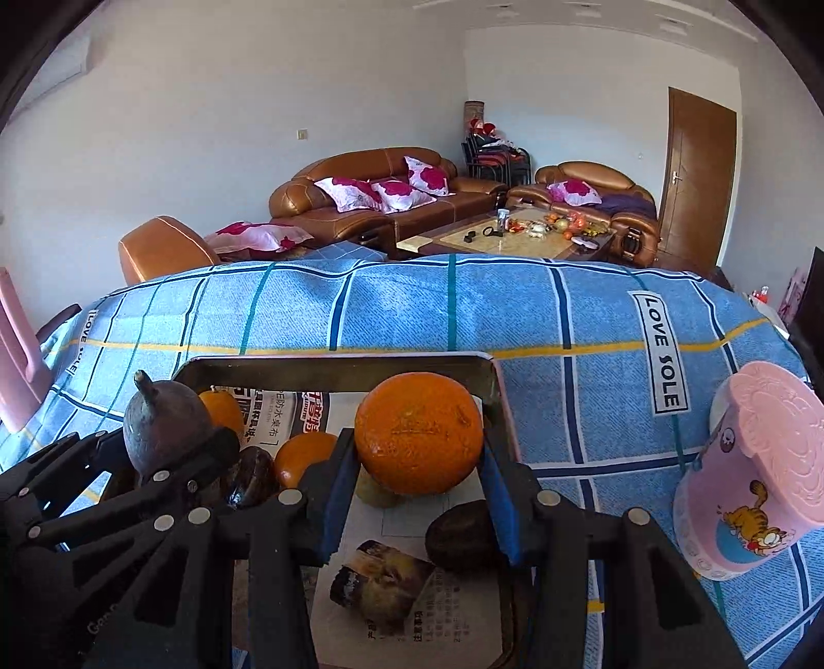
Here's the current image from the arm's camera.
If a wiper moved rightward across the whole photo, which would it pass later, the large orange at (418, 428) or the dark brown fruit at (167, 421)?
The large orange.
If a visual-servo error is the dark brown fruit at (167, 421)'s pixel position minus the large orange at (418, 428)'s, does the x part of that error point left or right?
Left.
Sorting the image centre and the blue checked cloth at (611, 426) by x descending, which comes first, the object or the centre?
The object.
